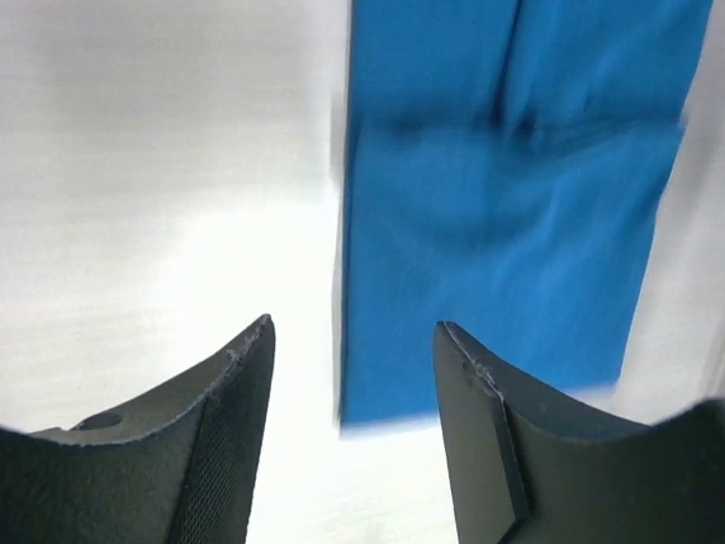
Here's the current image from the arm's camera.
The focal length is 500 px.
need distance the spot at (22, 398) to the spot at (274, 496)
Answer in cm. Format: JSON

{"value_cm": 16.8}

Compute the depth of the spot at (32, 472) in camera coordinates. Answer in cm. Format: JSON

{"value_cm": 4.2}

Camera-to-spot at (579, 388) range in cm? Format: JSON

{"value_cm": 37.8}

